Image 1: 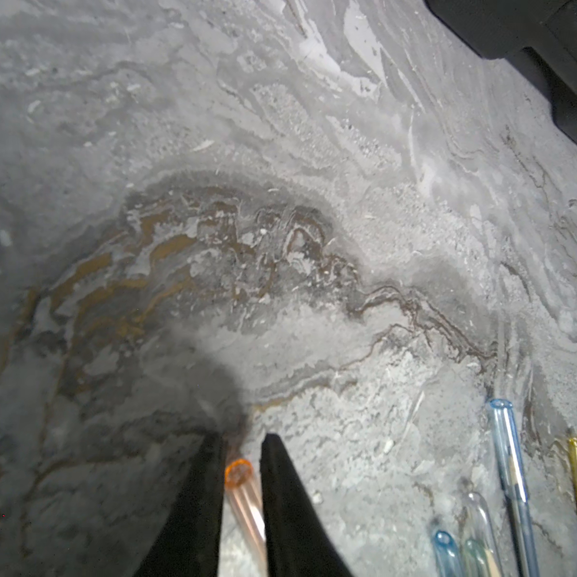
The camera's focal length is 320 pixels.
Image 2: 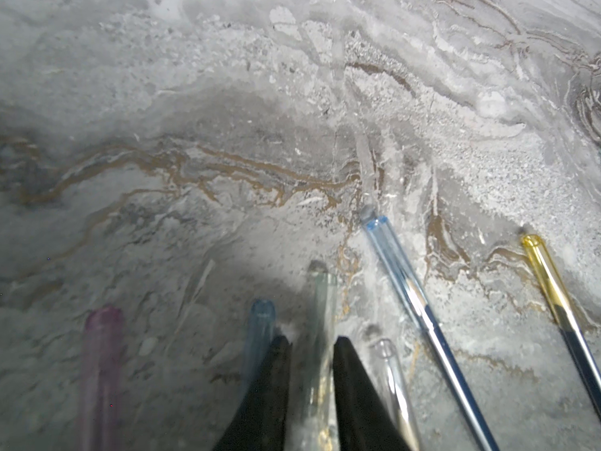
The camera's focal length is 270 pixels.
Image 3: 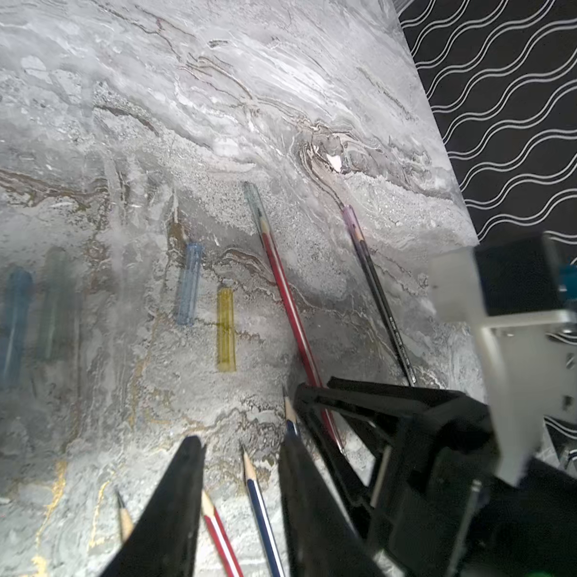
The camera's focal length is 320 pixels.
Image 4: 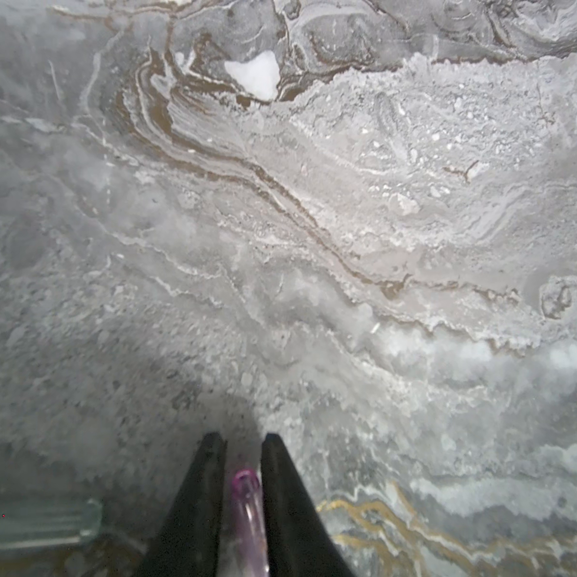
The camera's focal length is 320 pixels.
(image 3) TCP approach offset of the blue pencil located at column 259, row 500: 4 cm
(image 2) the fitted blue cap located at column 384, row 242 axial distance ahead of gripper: 3 cm
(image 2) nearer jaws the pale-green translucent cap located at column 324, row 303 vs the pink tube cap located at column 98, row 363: the pale-green translucent cap
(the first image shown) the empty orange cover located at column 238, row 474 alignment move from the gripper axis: left: 0 cm, down: 1 cm
